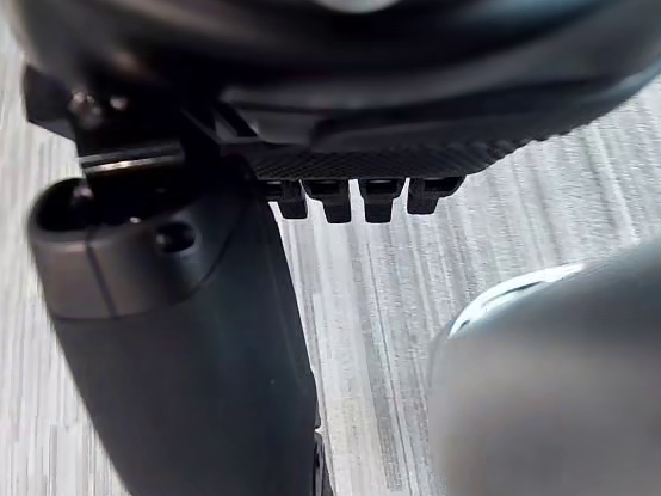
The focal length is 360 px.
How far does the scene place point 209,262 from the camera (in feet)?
0.164

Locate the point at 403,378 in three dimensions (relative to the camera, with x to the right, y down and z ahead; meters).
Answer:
(0.122, 0.216, 0.580)

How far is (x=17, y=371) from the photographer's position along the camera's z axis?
0.962 metres

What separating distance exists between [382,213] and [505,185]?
0.512 meters

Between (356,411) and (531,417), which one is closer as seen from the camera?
(531,417)

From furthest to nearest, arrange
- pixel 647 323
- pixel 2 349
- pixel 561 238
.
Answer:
pixel 2 349, pixel 561 238, pixel 647 323

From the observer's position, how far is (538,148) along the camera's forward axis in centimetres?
55.7

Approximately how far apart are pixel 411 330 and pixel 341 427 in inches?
8.38

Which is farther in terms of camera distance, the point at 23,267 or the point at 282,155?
the point at 23,267

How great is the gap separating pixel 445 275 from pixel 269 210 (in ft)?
1.823

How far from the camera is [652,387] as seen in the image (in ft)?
0.443

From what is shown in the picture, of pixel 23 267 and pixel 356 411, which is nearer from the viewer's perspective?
pixel 356 411

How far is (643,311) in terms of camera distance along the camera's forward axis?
135mm

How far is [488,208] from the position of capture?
57.3 cm

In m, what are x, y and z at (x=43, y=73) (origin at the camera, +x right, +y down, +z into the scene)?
(-0.033, -0.020, 0.043)

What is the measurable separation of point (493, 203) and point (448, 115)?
581mm

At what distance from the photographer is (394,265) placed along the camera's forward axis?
0.628 meters

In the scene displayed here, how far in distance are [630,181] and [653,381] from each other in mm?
499

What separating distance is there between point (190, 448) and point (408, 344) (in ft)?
1.869

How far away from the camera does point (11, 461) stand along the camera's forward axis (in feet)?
2.969

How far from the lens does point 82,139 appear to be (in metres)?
0.047

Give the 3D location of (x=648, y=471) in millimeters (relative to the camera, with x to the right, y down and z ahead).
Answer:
(136, 95, 142)

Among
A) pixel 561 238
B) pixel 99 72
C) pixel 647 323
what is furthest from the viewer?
pixel 561 238
